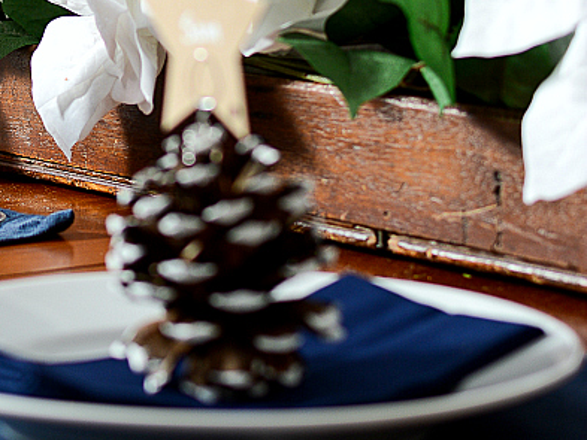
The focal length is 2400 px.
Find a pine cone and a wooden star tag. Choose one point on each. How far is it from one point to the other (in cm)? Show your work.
Pine cone: at (217, 266), depth ≈ 76.4 cm
Wooden star tag: at (203, 46), depth ≈ 83.1 cm
Gap in the image plane ≈ 6.9 cm
Depth gap = 83.1 - 76.4 = 6.7 cm
Straight-line distance = √(gap in the image plane² + depth gap²) = √(6.9² + 6.7²) = 9.6 cm
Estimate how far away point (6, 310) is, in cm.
82.8
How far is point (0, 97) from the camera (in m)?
1.35
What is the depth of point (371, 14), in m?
1.08
